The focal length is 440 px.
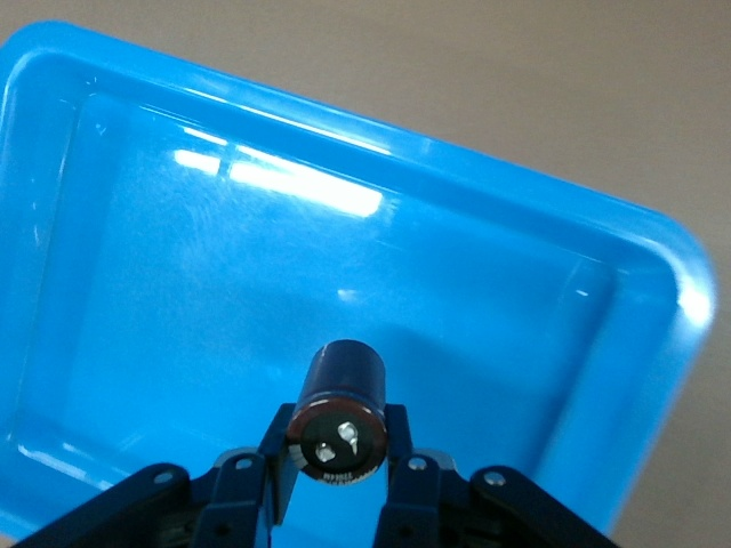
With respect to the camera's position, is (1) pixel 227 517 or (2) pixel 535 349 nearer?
(1) pixel 227 517

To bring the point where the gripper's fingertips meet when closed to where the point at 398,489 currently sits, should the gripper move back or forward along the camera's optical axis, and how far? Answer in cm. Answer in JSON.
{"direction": "back", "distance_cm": 5.9}

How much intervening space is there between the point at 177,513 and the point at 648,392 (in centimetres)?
17.8

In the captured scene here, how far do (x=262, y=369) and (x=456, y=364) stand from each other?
0.325 ft

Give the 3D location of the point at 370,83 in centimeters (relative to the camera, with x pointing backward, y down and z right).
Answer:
(-20.5, -9.1, 0.1)

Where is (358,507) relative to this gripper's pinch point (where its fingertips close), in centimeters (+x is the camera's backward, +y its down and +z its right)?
(-6.8, 5.8, 0.5)

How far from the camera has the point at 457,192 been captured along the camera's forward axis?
0.181 meters

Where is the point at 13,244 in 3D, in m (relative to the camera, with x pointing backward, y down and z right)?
(-0.228, -0.018, -0.185)

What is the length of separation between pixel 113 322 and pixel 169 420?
0.202 feet

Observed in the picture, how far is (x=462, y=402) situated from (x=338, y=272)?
0.088 m

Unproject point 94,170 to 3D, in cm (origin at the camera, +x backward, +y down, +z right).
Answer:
(-22.8, -5.6, -14.3)

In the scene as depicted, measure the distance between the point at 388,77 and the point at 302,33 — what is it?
46 mm

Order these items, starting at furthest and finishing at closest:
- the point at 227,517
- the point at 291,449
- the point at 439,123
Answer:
the point at 439,123
the point at 291,449
the point at 227,517

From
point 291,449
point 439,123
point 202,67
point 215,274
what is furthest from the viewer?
point 215,274

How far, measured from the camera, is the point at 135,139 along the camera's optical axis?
22.2 cm

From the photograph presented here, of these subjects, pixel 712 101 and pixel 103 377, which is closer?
pixel 712 101

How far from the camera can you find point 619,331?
0.195 m

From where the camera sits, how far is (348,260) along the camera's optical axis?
215 millimetres

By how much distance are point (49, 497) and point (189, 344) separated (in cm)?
12.2

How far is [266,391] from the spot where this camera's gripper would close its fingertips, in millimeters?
79

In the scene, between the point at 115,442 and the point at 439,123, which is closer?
the point at 439,123

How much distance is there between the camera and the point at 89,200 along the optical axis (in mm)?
230

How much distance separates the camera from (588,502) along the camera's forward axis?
0.630 feet

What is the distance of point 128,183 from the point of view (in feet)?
0.742

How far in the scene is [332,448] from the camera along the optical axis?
0.131 meters

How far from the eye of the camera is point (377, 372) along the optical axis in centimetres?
15.5

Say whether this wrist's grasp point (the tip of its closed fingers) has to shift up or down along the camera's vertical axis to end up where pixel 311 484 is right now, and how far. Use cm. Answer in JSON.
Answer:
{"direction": "down", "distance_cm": 4.7}
